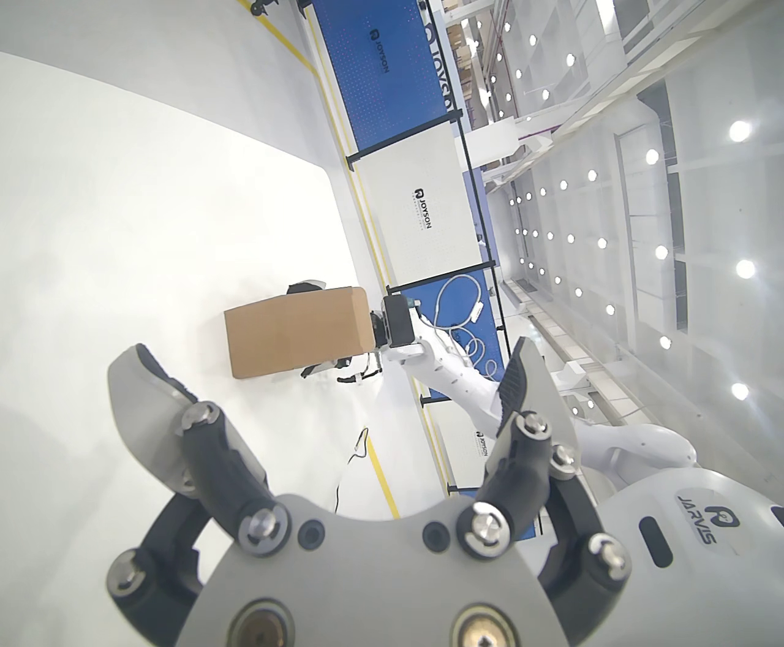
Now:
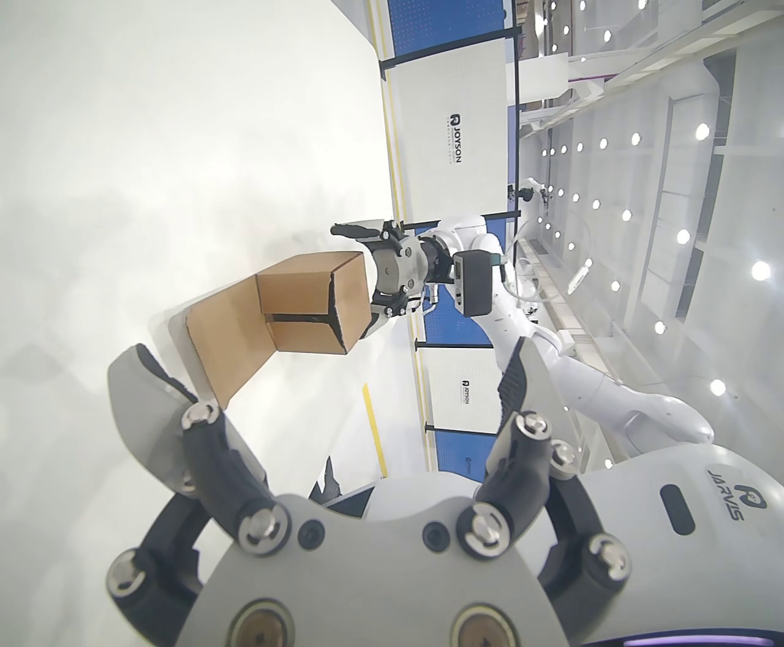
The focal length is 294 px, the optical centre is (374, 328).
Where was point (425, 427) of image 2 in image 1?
[447, 490]
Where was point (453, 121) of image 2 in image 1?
[418, 195]
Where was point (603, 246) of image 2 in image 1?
[587, 275]
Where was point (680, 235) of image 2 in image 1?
[658, 251]
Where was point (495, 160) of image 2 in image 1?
[463, 220]
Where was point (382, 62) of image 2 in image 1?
[349, 157]
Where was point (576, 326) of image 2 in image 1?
[582, 356]
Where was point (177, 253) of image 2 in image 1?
hidden
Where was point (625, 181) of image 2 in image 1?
[591, 213]
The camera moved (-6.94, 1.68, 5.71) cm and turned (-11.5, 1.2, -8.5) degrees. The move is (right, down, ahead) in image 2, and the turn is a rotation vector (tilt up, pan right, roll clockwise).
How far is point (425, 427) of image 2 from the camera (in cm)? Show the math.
Same point in image 1: (447, 490)
Lens distortion: small
Corrected for the turn = (447, 490) rotated by (11.5, -1.2, 8.5) degrees = (416, 427)
Shift in x = 416 - 425 = -9 px, too small to triangulate
Estimated depth ≈ 408.6 cm
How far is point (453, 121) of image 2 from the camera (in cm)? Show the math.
Same point in image 1: (418, 195)
Lens distortion: small
Corrected for the turn = (418, 195) rotated by (11.5, -1.2, 8.5) degrees = (443, 126)
Shift in x = 443 - 453 = -10 px
Pixels from centre = 443 - 374 = 69 px
Depth = (focal length · move right - pixels from centre · move ahead) / shift = (294 · (-6.94) - 69 · 5.71) / (-10) = (-2040.36 - 393.99) / (-10) = -2434.35 / (-10) = 243.4 cm
